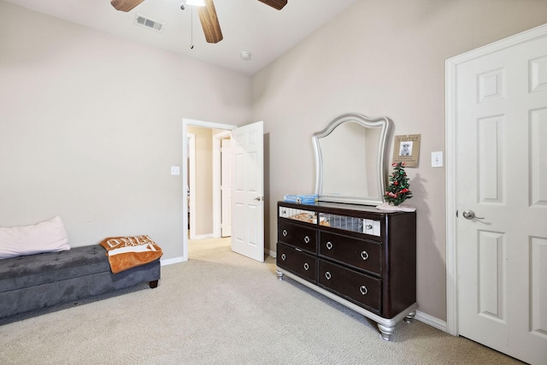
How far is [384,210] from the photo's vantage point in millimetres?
1988

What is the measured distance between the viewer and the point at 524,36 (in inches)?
60.2

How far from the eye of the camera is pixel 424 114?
2.01 meters

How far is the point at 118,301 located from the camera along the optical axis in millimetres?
2414

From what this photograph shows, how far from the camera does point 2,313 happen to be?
1.99 metres

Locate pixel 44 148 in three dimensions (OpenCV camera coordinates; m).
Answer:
(-2.51, -0.37, 2.69)

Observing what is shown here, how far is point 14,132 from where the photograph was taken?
8.34ft

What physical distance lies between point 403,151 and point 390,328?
140 cm

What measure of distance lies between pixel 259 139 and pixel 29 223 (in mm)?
2762

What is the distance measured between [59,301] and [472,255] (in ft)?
11.3

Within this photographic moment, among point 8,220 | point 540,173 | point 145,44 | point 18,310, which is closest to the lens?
point 540,173

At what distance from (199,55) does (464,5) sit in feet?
10.2

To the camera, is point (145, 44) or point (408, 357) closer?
point (408, 357)

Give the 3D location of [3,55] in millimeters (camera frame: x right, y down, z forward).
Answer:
(-2770, -1299, 2518)

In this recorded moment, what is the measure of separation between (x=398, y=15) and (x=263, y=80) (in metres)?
2.21

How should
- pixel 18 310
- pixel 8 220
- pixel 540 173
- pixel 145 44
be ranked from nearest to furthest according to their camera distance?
pixel 540 173 → pixel 18 310 → pixel 8 220 → pixel 145 44

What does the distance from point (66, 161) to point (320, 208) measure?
290cm

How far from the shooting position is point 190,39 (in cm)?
320

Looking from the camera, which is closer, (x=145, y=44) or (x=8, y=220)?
(x=8, y=220)

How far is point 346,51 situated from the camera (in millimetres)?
2656

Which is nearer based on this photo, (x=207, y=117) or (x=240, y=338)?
(x=240, y=338)

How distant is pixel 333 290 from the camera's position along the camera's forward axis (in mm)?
2184

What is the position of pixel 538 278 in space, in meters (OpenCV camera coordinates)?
(1.63, 0.59, 1.51)
